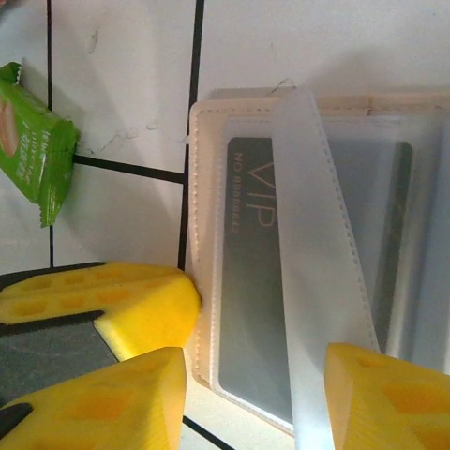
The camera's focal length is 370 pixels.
Prompt: To push the small green packet at x=30, y=141 toward the grey VIP card at x=249, y=309, should I put my hand on the right or left side of the small green packet at x=30, y=141, as seen from the camera?
Response: left

Prompt: With the photo rotated by two full turns, is the grey VIP card at x=249, y=309 to the left or right of the small green packet at x=30, y=141?
Response: right

Prompt: Would a stick that only spans the distance from the camera to the small green packet at x=30, y=141 be long enough to touch the grey VIP card at x=249, y=309 from the camera?
Response: yes

